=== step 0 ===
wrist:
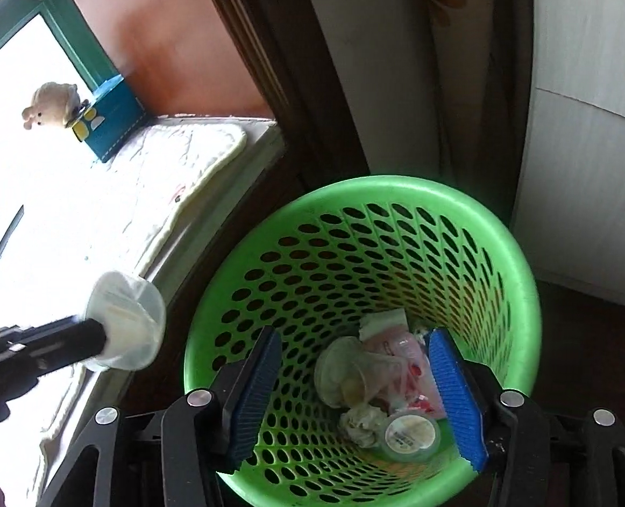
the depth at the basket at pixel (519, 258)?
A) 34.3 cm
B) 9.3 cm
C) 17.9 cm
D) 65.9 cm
C)

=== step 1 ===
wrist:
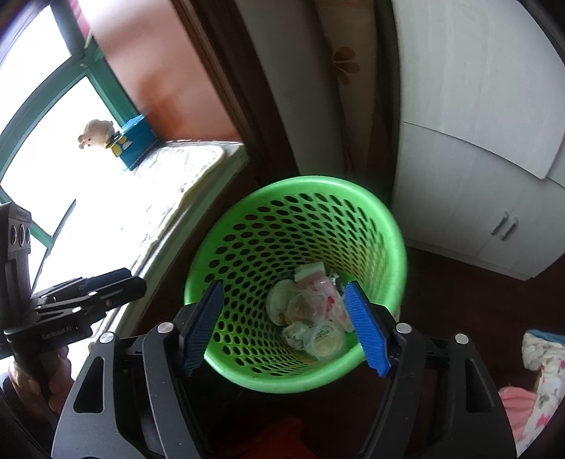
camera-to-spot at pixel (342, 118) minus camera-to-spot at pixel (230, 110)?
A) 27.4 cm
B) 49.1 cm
A)

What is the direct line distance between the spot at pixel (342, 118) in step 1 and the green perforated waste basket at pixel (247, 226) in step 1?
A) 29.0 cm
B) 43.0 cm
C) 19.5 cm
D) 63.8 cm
B)

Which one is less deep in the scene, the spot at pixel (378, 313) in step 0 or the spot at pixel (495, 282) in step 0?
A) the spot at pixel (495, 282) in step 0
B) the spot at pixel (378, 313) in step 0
A)

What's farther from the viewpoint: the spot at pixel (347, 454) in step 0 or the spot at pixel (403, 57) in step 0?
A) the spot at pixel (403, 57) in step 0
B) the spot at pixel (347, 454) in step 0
A)

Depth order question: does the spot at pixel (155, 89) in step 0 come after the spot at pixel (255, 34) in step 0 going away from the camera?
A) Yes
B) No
A)

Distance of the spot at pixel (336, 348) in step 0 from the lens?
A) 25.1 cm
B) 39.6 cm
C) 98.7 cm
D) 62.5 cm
B)

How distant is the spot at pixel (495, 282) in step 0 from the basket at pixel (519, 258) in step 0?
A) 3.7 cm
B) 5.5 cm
A)

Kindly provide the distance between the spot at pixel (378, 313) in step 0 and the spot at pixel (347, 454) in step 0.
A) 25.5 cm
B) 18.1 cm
B)

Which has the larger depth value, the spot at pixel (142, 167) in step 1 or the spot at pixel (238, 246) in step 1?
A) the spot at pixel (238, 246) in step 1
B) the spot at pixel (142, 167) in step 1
B)

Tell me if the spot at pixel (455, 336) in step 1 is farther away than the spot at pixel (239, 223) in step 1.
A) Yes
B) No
B)

